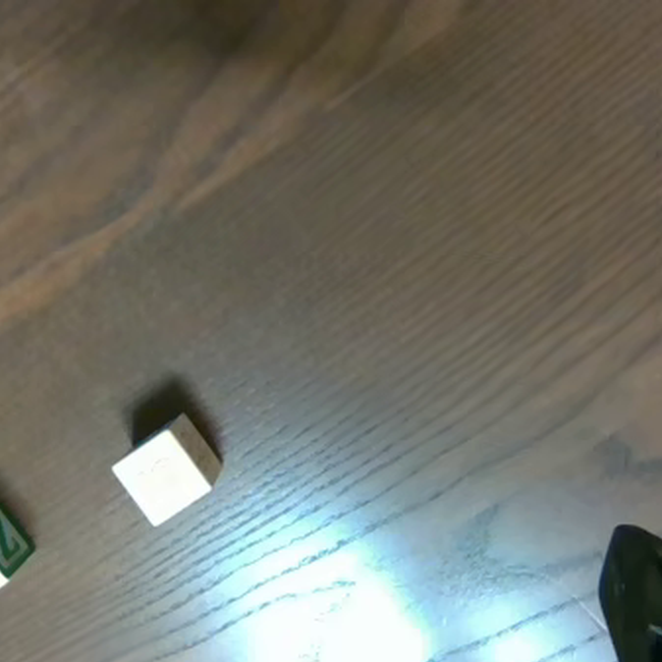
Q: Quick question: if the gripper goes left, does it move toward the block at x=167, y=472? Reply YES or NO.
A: YES
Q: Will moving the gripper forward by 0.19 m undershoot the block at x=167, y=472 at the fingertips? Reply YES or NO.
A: NO
